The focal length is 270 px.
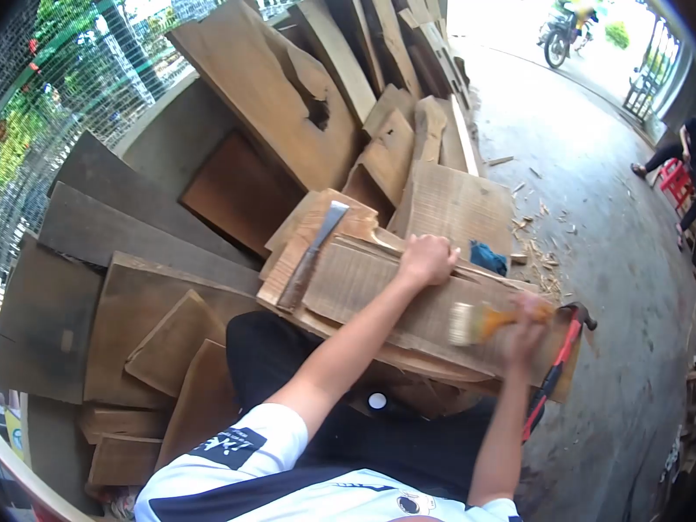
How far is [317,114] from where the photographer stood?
27.33 inches

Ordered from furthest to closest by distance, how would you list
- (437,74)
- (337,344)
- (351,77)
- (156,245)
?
1. (437,74)
2. (351,77)
3. (156,245)
4. (337,344)

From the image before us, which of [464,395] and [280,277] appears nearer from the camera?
[280,277]

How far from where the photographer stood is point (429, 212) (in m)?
0.770

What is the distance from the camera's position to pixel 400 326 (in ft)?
1.468

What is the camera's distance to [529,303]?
32.2 centimetres

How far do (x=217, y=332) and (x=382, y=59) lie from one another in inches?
44.12

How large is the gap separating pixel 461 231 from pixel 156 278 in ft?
2.576

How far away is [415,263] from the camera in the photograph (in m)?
0.449

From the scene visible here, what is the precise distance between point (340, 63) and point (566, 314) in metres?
0.930

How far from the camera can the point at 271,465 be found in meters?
0.210

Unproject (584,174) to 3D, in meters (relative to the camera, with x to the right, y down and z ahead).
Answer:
(1.531, -0.568, 1.154)

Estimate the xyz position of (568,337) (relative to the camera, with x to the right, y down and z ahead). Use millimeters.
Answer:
(479, 161, 414)

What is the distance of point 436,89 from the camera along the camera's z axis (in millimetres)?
1243

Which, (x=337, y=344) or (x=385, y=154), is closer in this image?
(x=337, y=344)

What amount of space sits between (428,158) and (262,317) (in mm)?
834

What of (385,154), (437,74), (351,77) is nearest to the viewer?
(351,77)

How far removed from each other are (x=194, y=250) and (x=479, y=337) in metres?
0.653

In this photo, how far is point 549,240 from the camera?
1041mm

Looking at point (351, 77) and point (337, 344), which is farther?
point (351, 77)

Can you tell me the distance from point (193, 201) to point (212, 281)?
20.7 cm

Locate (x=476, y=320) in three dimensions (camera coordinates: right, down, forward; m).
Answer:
(0.222, 0.102, 0.416)

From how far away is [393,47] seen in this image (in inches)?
33.43
